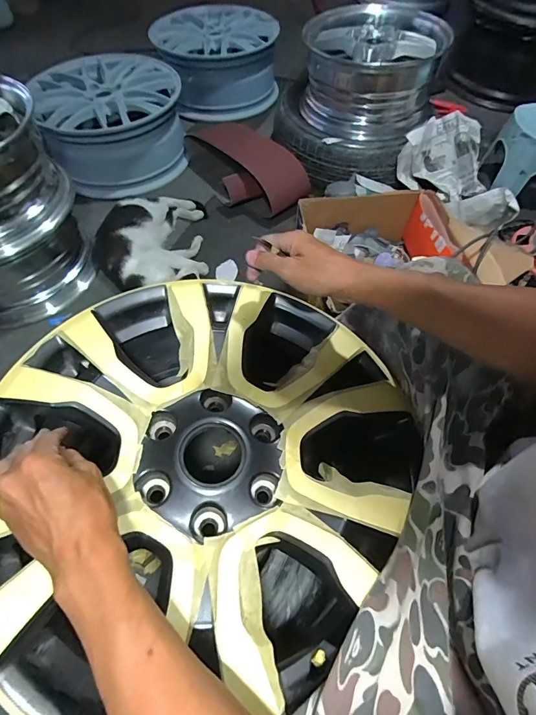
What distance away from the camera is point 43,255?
91.5 cm

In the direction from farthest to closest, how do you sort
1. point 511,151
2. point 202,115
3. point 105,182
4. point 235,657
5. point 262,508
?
point 202,115
point 105,182
point 511,151
point 262,508
point 235,657

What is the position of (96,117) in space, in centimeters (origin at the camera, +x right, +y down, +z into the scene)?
(-51.2, -71.4, 113.6)

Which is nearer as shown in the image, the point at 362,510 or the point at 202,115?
the point at 362,510

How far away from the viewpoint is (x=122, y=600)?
0.27 metres

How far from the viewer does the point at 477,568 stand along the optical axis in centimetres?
37.4

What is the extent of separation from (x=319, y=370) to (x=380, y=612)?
25.1 centimetres

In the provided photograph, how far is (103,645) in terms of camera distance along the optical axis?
0.26 metres

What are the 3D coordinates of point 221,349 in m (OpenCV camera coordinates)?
(-0.059, -0.010, 0.484)

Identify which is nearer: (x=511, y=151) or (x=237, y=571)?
(x=237, y=571)

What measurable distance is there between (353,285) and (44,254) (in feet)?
2.74

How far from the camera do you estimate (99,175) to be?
1259mm

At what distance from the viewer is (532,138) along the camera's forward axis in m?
1.07

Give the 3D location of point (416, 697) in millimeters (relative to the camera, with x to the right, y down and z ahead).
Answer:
(123, 281, 316)

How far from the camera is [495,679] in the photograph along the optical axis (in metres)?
0.27

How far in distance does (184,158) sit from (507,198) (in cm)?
100.1

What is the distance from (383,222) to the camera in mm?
1053

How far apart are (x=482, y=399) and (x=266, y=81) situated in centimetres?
155.3

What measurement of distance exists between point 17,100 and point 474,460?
1.10 meters

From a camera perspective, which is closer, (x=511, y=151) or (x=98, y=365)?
(x=98, y=365)

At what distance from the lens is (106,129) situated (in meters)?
1.06

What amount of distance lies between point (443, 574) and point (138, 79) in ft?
4.87

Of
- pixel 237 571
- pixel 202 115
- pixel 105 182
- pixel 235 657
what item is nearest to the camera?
pixel 235 657
